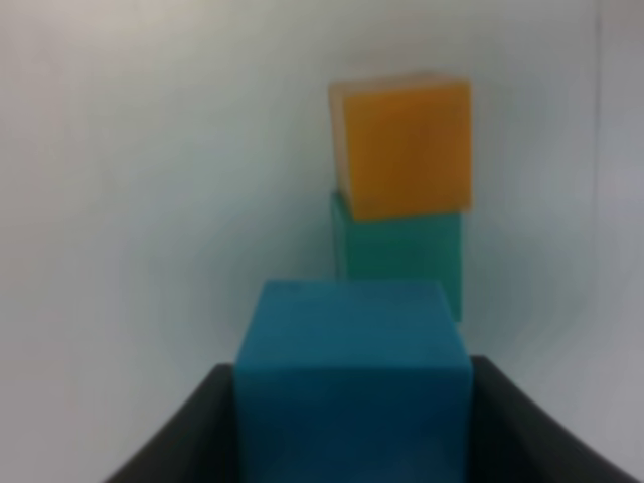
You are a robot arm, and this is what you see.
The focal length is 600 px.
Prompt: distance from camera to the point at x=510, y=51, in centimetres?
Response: About 22.0 cm.

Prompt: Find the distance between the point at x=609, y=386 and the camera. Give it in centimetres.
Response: About 10.1 cm.

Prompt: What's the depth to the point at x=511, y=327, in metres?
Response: About 0.259 m.

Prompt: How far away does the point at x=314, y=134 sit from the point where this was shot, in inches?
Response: About 8.5 in.

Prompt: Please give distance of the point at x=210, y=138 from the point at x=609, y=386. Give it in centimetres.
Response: About 15.1 cm.

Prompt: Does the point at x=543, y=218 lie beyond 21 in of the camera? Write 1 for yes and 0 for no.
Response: 0

